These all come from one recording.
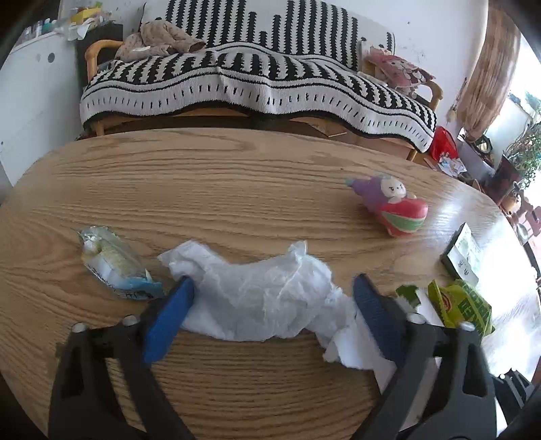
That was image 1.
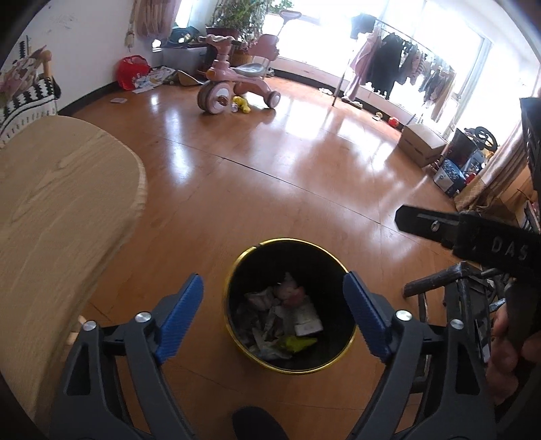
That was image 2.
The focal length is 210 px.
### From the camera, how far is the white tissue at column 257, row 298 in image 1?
I'd say 9.8 centimetres.

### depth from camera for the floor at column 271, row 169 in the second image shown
Somewhere near 94.5 centimetres.

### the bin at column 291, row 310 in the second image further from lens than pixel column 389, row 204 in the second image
No.

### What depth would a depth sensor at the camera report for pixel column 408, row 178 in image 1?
25.5 centimetres from the camera.

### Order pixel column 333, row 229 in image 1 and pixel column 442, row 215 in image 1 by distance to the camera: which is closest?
Closer: pixel column 333, row 229 in image 1

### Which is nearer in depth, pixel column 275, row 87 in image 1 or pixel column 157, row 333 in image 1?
Should be pixel column 157, row 333 in image 1.

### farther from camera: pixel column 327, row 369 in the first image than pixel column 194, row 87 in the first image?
No.

